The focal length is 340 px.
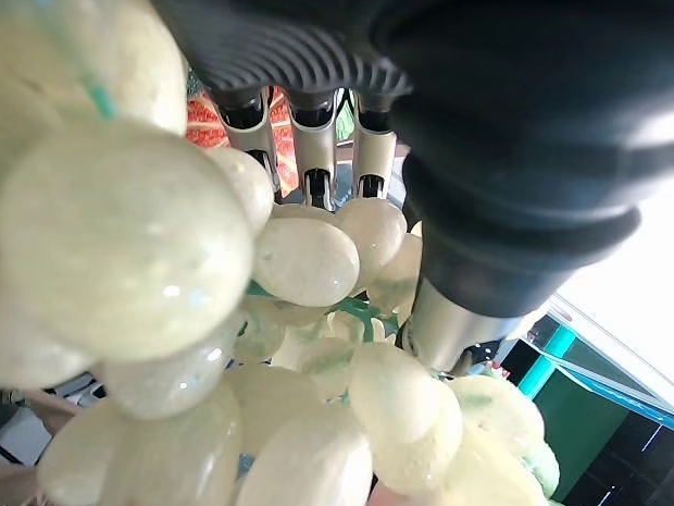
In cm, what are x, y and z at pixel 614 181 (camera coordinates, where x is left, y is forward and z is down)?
(-4.0, 4.9, -1.0)

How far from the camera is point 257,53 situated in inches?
2.69

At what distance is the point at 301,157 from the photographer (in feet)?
0.529

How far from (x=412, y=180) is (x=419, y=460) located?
0.063 m

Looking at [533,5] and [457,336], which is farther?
[457,336]

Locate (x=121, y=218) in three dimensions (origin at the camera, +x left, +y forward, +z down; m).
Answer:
(0.035, 0.056, -0.006)

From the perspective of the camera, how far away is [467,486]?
7.6cm

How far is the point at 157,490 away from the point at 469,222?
7.7 cm

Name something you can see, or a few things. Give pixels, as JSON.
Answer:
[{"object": "grapes", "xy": [308, 257]}]

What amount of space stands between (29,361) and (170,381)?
23mm

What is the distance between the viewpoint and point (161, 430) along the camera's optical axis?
7.0cm

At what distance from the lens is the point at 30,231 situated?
0.177 feet

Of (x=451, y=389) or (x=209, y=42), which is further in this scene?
(x=451, y=389)

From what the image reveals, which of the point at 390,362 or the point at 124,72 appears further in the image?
the point at 390,362

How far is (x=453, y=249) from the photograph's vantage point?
0.216ft

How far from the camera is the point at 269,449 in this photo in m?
0.073

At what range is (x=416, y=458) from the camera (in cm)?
7.6

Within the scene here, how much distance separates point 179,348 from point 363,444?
0.046 metres
